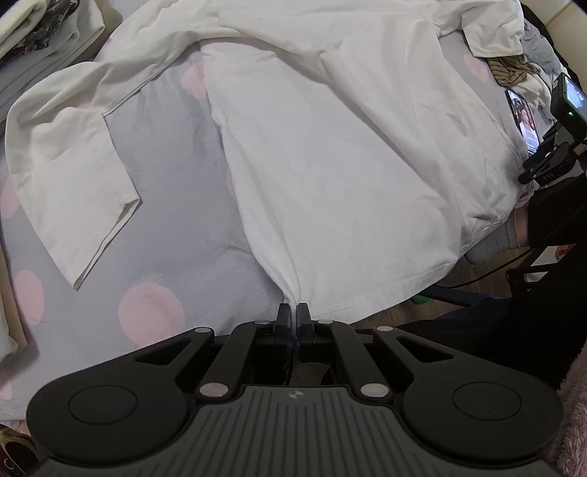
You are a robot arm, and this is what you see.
what is distance between the white long-sleeved shirt at pixel 330,146 and the spot at pixel 485,101
[a] 120.7 centimetres
[b] 63.1 centimetres
[c] 33.0 centimetres
[c] 33.0 centimetres
Length of the straight line joining the spot at pixel 296,414 and the spot at pixel 306,197?
[a] 23.4 centimetres
[b] 13.9 centimetres
[c] 8.3 centimetres
[d] 39.4 centimetres
[a] 23.4 centimetres
Estimate the camera's range to the white long-sleeved shirt at pixel 330,146.
[a] 19.4 centimetres
[b] 61.0 centimetres
[c] 28.4 centimetres
[d] 41.6 centimetres
[c] 28.4 centimetres
In this photo, does the spot at pixel 505,79 lie less than 20 centimetres from the point the shot was taken from?
[a] Yes
[b] No
[b] No
In this picture, how far from the camera is the spot at pixel 447,54?
[a] 21.3 centimetres
[b] 57.5 centimetres
[c] 35.0 centimetres
[c] 35.0 centimetres
Range to the spot at pixel 247,153?
[a] 26.4 centimetres
[b] 44.4 centimetres
[a] 26.4 centimetres
What's the 3D distance the spot at pixel 174,171 to the spot at pixel 505,79?
[a] 63.4 centimetres
[b] 101.7 centimetres
[c] 163.2 centimetres
[a] 63.4 centimetres
What distance separates the spot at pixel 306,197 from the camera?
[a] 27.1 centimetres
[b] 16.1 centimetres
[a] 27.1 centimetres
